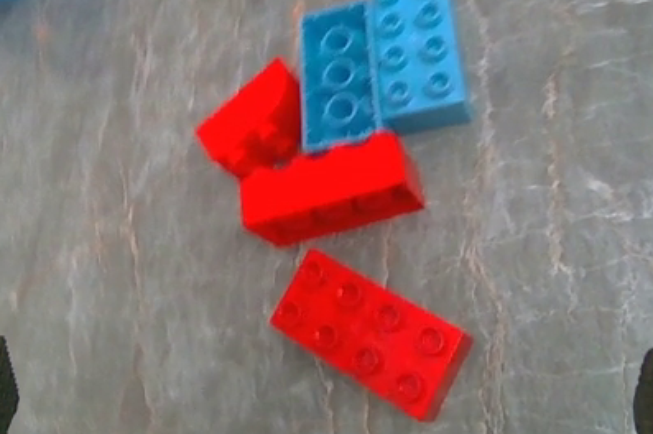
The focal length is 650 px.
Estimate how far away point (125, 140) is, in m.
0.32
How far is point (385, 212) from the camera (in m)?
0.25
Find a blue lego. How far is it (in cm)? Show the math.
Pixel: (421, 89)
Edge pixels: (376, 59), (458, 44)
Size in pixels = sqrt((458 - 376)**2 + (59 - 44)**2) = 83 px
True size ~ 3.3 cm
Depth = focal length * true size / size in pixels = 650 * 3.3 / 83 = 25.8 cm
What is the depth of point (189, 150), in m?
0.30
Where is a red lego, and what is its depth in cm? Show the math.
Pixel: (361, 327)
Edge pixels: (286, 289), (452, 381)
Size in pixels = sqrt((452 - 286)**2 + (381 - 289)**2) = 190 px
True size ~ 6.5 cm
Depth = focal length * true size / size in pixels = 650 * 6.5 / 190 = 22.2 cm
